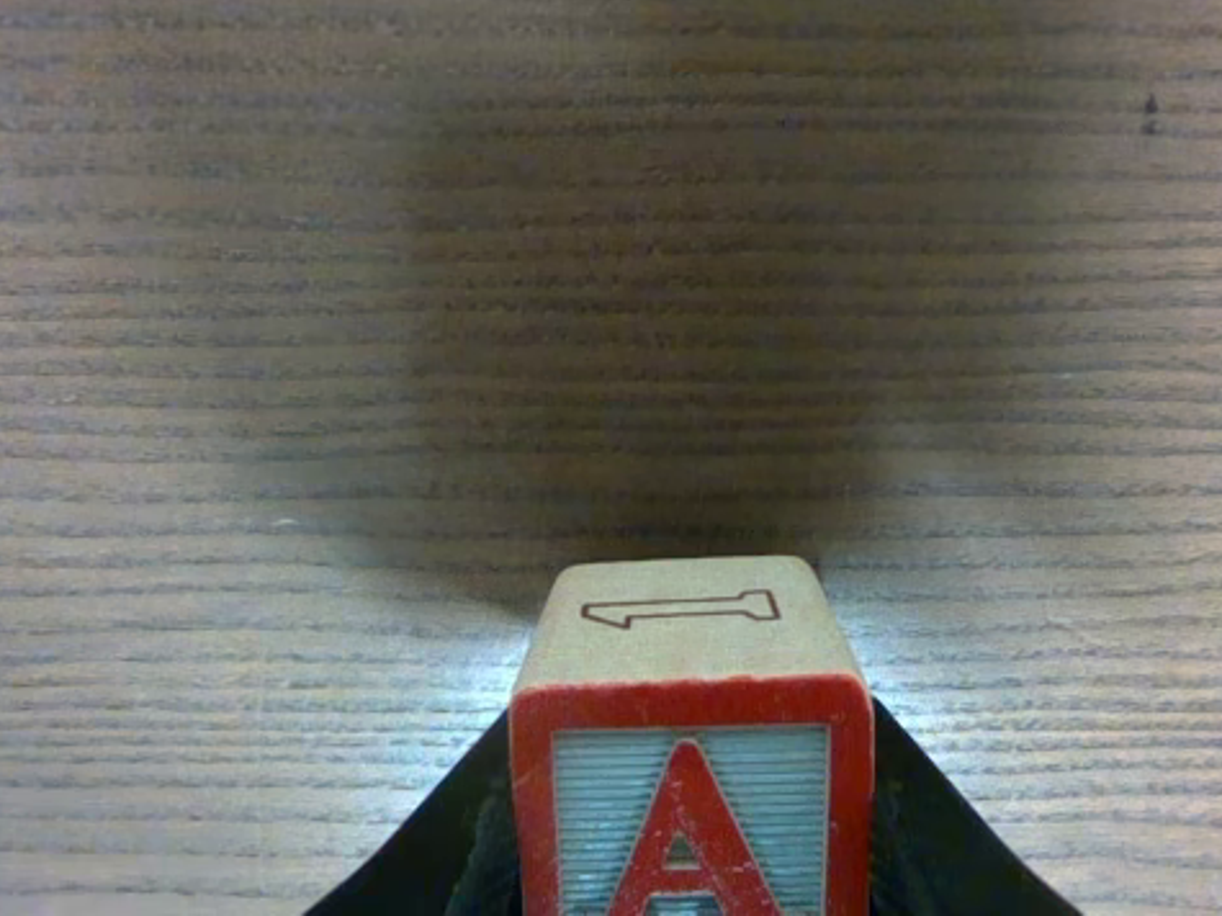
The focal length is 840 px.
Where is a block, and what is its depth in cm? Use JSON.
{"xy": [690, 701], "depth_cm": 6.8}
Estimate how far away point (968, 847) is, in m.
0.07
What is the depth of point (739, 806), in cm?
6.9
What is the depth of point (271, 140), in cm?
9.5
